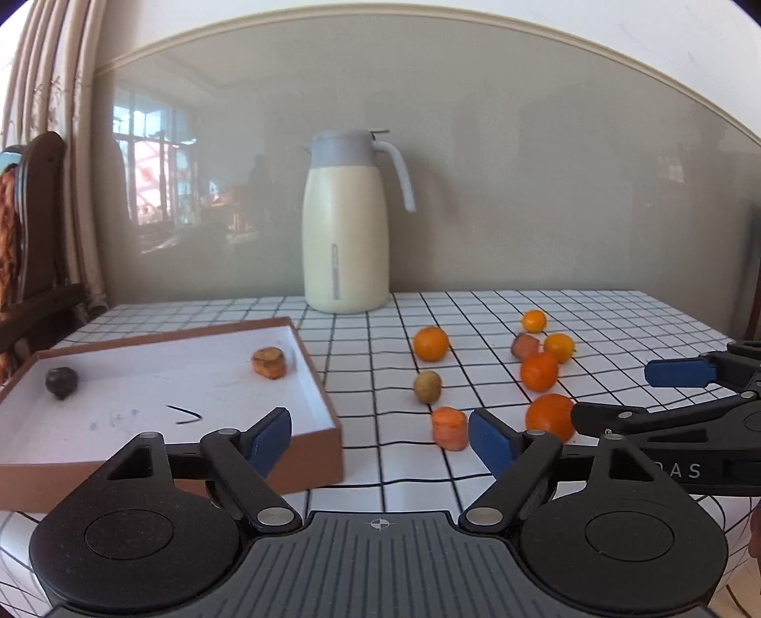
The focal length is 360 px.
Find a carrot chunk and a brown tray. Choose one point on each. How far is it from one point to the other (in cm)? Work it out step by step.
Carrot chunk: at (448, 428), depth ≈ 24.1 cm
Brown tray: at (305, 468), depth ≈ 20.2 cm
Offset in the image plane ≈ 9.5 cm
Depth offset = 24.1 − 20.2 = 3.9 cm
Straight-line distance = √(offset in the image plane² + depth offset²) = √(9.5² + 3.9²) = 10.3 cm
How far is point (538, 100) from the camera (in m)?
0.538
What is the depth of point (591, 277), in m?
0.667
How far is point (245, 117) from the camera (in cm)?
53.3
